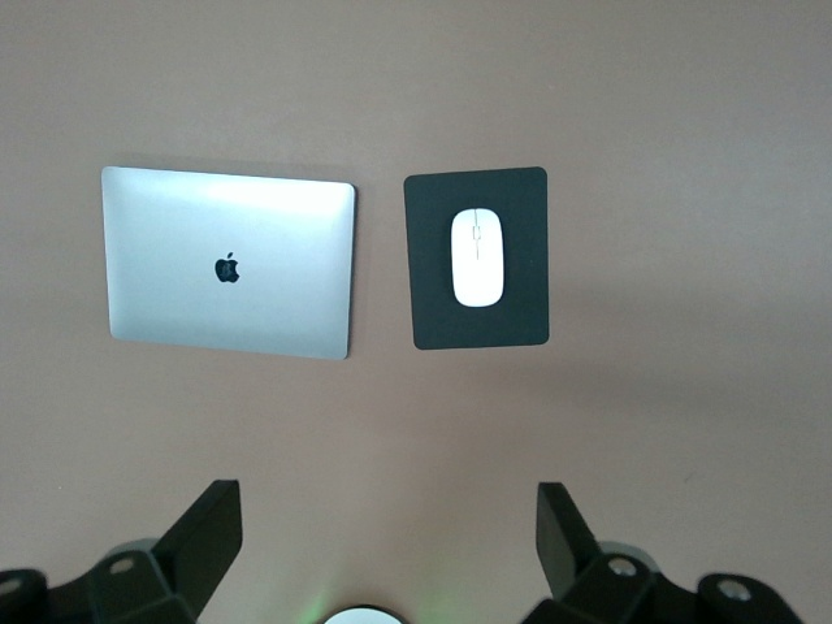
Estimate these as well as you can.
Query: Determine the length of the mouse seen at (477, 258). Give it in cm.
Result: I make the mouse seen at (477, 258) about 11 cm.
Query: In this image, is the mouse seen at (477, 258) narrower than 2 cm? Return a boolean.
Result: false
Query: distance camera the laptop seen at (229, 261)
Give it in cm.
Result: Close to 61 cm.
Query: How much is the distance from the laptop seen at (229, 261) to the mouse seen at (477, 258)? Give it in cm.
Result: Somewhere around 30 cm.
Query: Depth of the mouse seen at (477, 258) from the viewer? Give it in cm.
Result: Maybe 57 cm.
